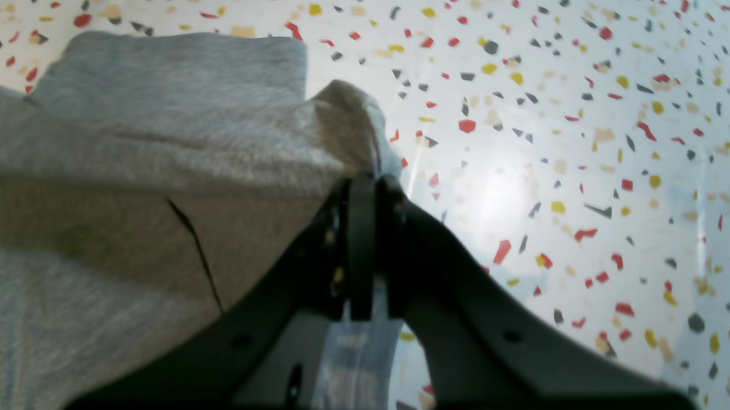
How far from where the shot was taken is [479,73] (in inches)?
11.27

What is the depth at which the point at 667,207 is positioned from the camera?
26.6cm

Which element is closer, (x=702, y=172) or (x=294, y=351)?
(x=294, y=351)

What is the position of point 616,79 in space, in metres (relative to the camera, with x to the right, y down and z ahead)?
(0.228, -0.114, 0.299)

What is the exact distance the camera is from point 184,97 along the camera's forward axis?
218 mm

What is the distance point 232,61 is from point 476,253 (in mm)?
222

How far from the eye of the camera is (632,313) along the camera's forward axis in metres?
0.241

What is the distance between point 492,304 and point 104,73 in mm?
270

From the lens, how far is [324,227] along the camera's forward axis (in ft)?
0.293

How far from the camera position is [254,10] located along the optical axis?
0.275 meters

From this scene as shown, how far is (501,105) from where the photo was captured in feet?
0.917

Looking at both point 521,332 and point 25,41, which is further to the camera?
point 25,41

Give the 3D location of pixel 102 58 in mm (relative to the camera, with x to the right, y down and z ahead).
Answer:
(-176, -99, 228)

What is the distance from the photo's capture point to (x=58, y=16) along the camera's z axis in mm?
251

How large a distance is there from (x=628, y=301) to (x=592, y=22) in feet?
0.849

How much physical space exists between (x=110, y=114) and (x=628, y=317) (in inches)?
14.85

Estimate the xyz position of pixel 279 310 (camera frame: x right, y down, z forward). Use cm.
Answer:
(-1.6, 2.0, 6.4)

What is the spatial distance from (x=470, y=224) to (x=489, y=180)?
0.129 feet

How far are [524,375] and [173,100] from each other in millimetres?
239

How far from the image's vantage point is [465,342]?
0.201 ft

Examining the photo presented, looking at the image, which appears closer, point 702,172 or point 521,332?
point 521,332
